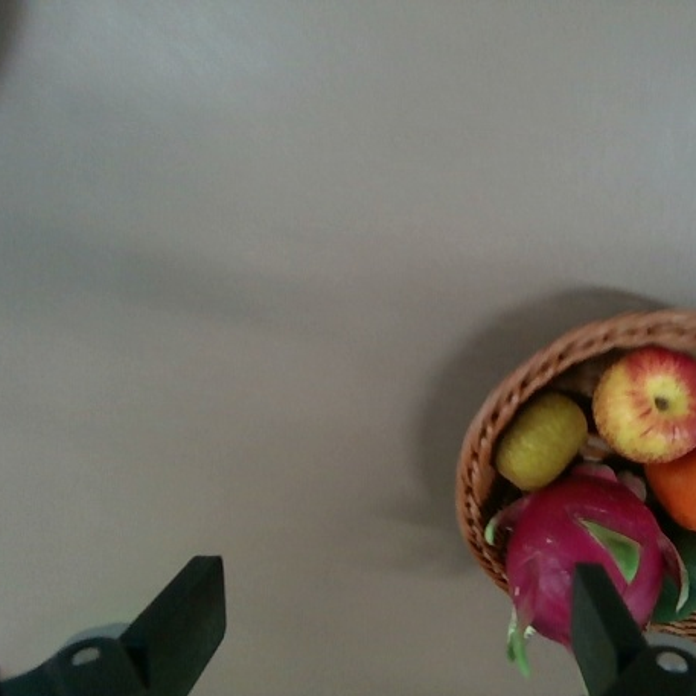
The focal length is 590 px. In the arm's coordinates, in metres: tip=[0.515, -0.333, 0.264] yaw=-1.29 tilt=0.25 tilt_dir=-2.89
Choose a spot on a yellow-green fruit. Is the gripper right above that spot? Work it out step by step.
Yellow-green fruit: pixel (544, 437)
Spot straight below the gripper: (422, 336)
Offset right in the image: about 0.077 m
Offset up in the image: about -0.048 m
Image right, in the arm's axes = (cos(yaw), sin(yaw)) = (cos(-1.29), sin(-1.29)) = (0.277, -0.961)
Image up, in the arm's axes = (-sin(yaw), cos(yaw)) = (0.961, 0.277)
Move = offset right * image right + offset up * image up = 0.077 * (0.277, -0.961) + (-0.048) * (0.961, 0.277) = (-0.025, -0.087) m
New position = tip + move = (0.515, -0.333) + (-0.025, -0.087) = (0.490, -0.420) m
Distance to move = sqrt((-0.025)^2 + (-0.087)^2) = 0.091 m
Lined up (within 0.02 m)? 0.091 >= 0.02, so no
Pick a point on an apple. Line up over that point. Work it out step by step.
Apple: pixel (655, 399)
Spot straight below the gripper: (422, 336)
Offset right in the image: about 0.140 m
Offset up in the image: about -0.021 m
Image right, in the arm's axes = (cos(yaw), sin(yaw)) = (cos(-1.29), sin(-1.29)) = (0.277, -0.961)
Image up, in the arm's axes = (-sin(yaw), cos(yaw)) = (0.961, 0.277)
Move = offset right * image right + offset up * image up = 0.140 * (0.277, -0.961) + (-0.021) * (0.961, 0.277) = (0.019, -0.140) m
New position = tip + move = (0.515, -0.333) + (0.019, -0.140) = (0.534, -0.473) m
Distance to move = sqrt(0.019^2 + (-0.140)^2) = 0.141 m
Lined up to begin with (within 0.02 m)? 0.141 >= 0.02, so no
